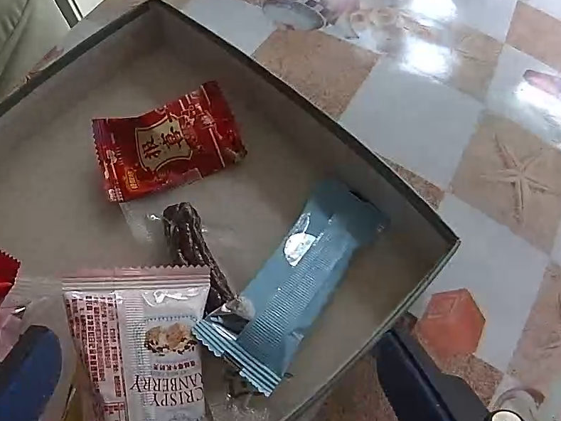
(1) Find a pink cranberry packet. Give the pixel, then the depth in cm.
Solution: (141,364), 14 centimeters
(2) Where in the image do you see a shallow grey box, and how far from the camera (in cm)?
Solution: (305,125), 19 centimeters
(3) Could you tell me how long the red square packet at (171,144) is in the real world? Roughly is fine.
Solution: Taking its longest dimension, the red square packet at (171,144) measures about 7 centimeters.
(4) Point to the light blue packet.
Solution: (299,279)
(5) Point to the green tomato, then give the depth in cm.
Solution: I don't see the green tomato anywhere in the frame.
